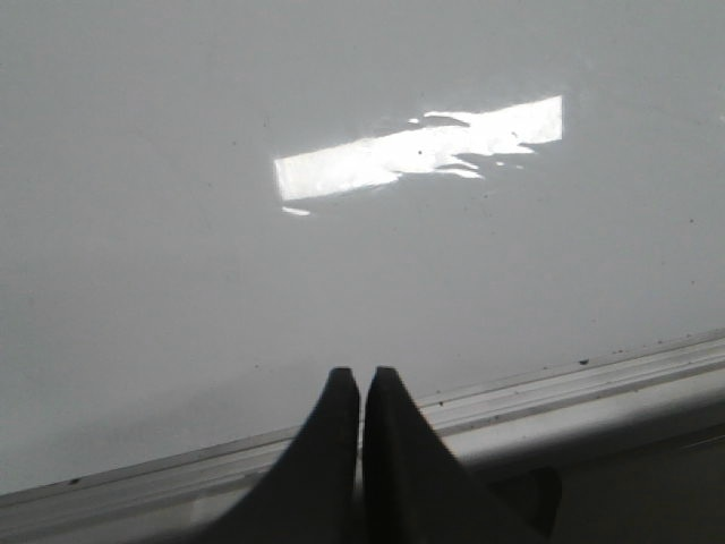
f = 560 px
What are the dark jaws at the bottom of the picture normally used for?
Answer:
Gripping and holding objects
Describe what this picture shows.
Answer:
A glossy, pale surface with small dark specks and a bright light reflection fills most of the view, with a metallic-looking edge below it and two dark gripper fingers at the bottom.
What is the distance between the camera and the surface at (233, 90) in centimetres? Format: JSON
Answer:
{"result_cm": 16.8}
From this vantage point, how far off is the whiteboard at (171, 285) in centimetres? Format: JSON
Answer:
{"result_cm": 15.8}
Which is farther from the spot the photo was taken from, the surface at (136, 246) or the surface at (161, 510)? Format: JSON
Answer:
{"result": "surface at (136, 246)"}
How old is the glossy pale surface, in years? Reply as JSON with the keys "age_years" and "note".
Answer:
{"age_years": null, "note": "The age can't be told from the photo."}
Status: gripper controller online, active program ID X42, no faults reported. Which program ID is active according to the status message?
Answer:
X42
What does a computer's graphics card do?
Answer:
It processes and produces the images shown on the screen.
